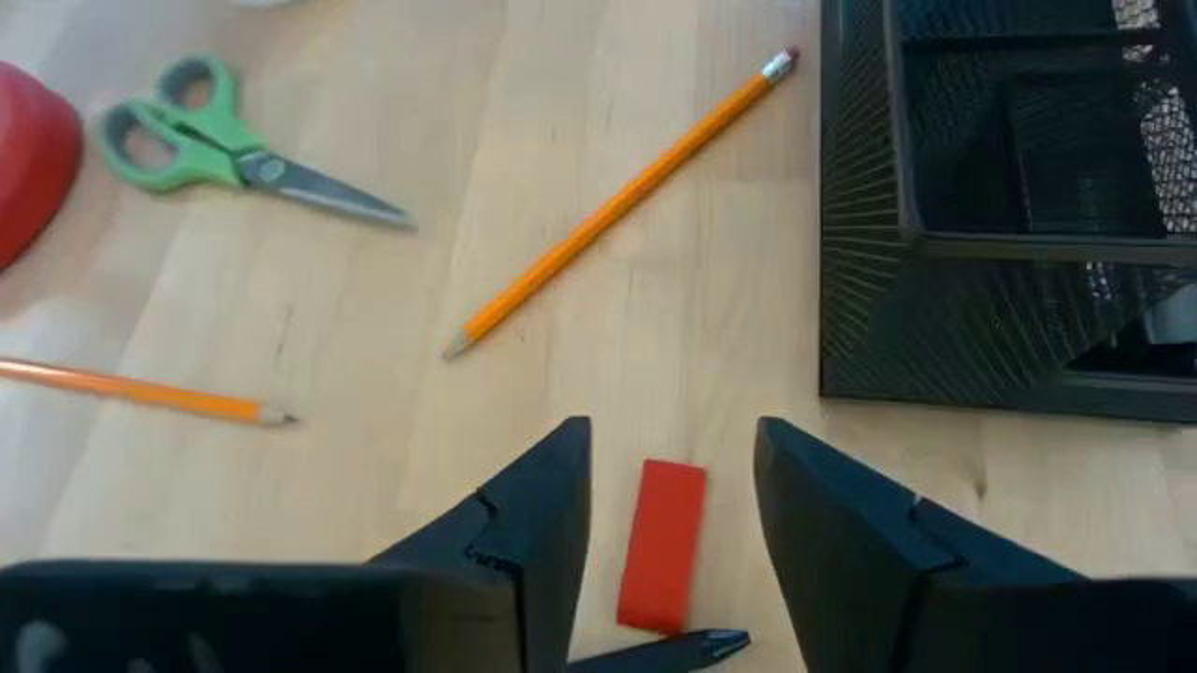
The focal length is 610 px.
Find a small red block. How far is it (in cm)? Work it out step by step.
Position in the image: (663, 548)
Edges: (649, 629), (676, 463)
Apparent span = sqrt((676 - 649)^2 + (629 - 463)^2) = 168 px
True span ≈ 5.0 cm
Distance = focal length * true span / apparent span = 610 * 5.0 / 168 = 18.2 cm
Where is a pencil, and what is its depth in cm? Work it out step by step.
Position in the image: (550, 262)
Edges: (444, 355), (797, 51)
Apparent span = sqrt((797 - 444)^2 + (355 - 51)^2) = 466 px
True span ≈ 19.2 cm
Distance = focal length * true span / apparent span = 610 * 19.2 / 466 = 25.1 cm
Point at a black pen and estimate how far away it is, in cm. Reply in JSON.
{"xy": [721, 642], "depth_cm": 17.6}
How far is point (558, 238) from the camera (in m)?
0.24
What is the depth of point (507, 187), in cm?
25.8
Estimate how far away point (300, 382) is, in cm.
23.7
